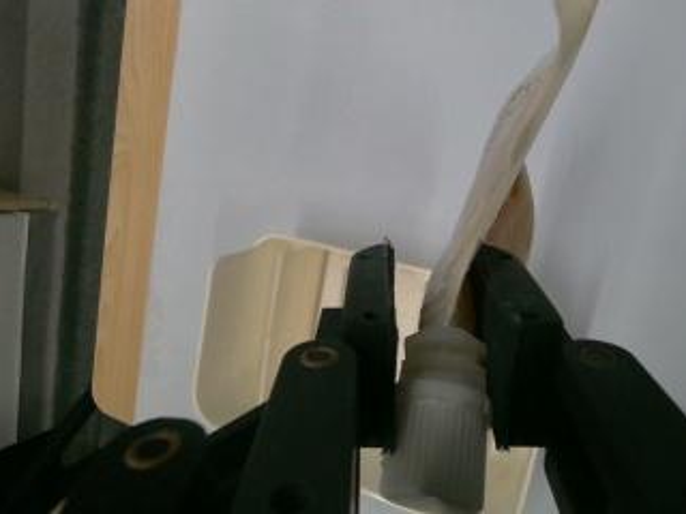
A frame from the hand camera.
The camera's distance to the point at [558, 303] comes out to 31.9 cm.
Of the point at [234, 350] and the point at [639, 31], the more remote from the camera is the point at [234, 350].
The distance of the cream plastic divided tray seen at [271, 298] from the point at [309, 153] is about 12.6 cm.
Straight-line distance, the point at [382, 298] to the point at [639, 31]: 30.4 cm.
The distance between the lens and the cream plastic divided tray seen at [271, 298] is 34.1 cm.
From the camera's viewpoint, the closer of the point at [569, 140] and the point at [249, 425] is the point at [249, 425].
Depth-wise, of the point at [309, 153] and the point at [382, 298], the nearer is the point at [382, 298].
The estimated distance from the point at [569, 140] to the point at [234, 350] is 28.5 cm.
